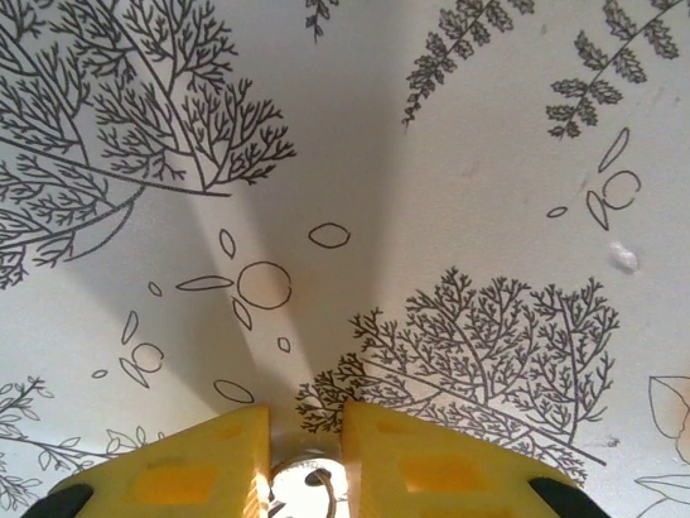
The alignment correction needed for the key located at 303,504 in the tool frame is 1 mm to the left and 18 mm down.
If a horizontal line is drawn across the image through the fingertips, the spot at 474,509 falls below it.
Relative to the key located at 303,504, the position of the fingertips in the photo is higher.
